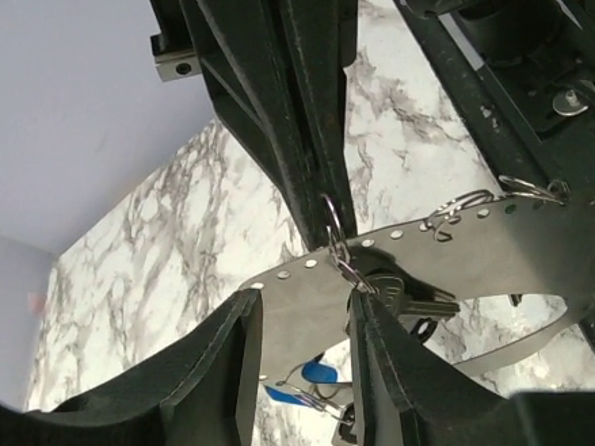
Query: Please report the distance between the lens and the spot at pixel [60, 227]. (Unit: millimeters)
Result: The spot at pixel [60, 227] sits about 923 millimeters away.
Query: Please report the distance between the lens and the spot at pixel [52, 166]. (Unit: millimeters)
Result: The spot at pixel [52, 166] sits about 831 millimeters away.
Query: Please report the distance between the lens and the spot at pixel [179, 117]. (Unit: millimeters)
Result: The spot at pixel [179, 117] sits about 802 millimeters away.
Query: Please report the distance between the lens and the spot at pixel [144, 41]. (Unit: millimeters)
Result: The spot at pixel [144, 41] sits about 712 millimeters away.
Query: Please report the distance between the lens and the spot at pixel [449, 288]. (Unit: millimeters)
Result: The spot at pixel [449, 288] sits about 176 millimeters away.
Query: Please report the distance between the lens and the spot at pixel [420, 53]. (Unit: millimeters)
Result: The spot at pixel [420, 53] sits about 528 millimeters away.
